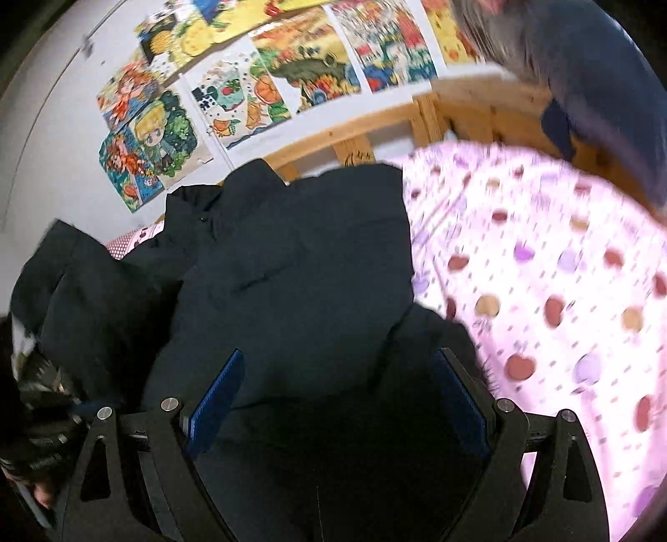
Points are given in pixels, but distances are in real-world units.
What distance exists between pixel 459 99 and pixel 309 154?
499mm

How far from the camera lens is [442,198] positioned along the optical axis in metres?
0.238

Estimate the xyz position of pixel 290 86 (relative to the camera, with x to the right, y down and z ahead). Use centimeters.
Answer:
(-14.6, -62.9, 65.0)

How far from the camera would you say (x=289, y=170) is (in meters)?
0.792

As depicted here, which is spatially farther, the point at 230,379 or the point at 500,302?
the point at 500,302

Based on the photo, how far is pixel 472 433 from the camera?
0.061 metres

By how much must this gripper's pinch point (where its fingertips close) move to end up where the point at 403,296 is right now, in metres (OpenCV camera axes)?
(0.043, -0.027, 0.034)

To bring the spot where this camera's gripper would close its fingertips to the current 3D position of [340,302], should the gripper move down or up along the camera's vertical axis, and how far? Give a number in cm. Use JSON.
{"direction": "up", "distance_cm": 2.2}

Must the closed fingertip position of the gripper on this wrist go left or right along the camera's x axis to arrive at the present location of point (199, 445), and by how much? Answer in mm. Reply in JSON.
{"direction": "left", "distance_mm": 41}

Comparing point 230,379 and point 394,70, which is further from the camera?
point 394,70

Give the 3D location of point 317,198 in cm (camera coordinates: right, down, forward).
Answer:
(-1.9, -8.5, 25.8)

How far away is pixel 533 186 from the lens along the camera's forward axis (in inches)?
6.97

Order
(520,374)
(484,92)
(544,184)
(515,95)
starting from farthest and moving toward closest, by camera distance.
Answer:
(484,92) → (515,95) → (544,184) → (520,374)

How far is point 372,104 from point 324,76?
19.0 centimetres

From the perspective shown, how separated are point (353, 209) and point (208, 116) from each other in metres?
0.811

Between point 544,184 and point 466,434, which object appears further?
point 544,184

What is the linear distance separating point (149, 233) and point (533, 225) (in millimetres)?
592

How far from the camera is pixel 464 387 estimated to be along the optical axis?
0.075 m

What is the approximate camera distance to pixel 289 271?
211mm

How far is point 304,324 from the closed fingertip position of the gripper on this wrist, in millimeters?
50

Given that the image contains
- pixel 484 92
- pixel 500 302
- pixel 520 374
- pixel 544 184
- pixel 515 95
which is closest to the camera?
pixel 520 374

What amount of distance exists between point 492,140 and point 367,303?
0.561 meters

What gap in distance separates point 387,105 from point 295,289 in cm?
81.5

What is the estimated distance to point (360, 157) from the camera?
2.543 ft

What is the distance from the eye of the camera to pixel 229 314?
0.205 metres

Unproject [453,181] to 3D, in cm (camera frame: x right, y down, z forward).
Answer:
(12.9, -10.8, 24.5)

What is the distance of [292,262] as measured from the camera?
216 millimetres
